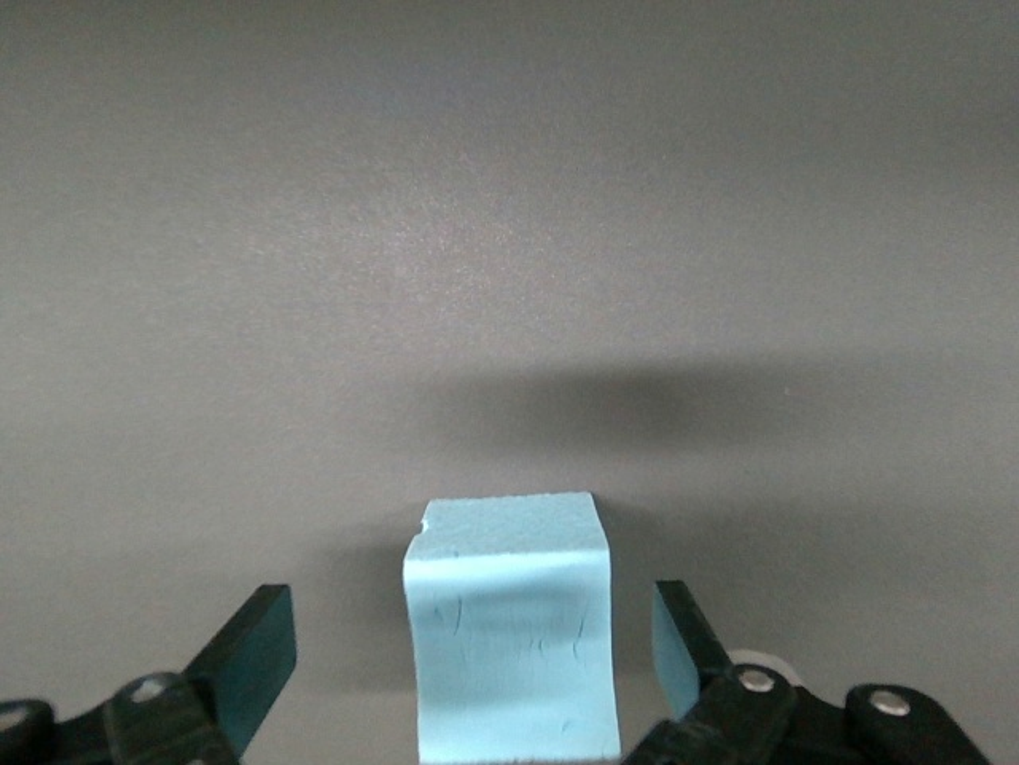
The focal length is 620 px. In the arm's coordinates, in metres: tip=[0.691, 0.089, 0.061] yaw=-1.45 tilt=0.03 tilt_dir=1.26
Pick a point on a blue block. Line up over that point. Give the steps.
Blue block: at (510, 639)
Where the gripper would land: (475, 622)
Offset right in the image ~ 0.010 m
Offset up in the image ~ -0.004 m
Image right, in the arm's axes = (cos(yaw), sin(yaw)) = (cos(-1.45), sin(-1.45)) = (0.121, -0.993)
Image up, in the arm's axes = (-sin(yaw), cos(yaw)) = (0.993, 0.121)
Move = offset right * image right + offset up * image up = 0.010 * (0.121, -0.993) + (-0.004) * (0.993, 0.121) = (-0.003, -0.010) m
Goal = tip + move = (0.691, 0.089) + (-0.003, -0.010) = (0.688, 0.079) m
Length of the move = sqrt((-0.003)**2 + (-0.010)**2) = 0.010 m
Lined up before the move (within 0.02 m)? 0.010 < 0.02, so yes
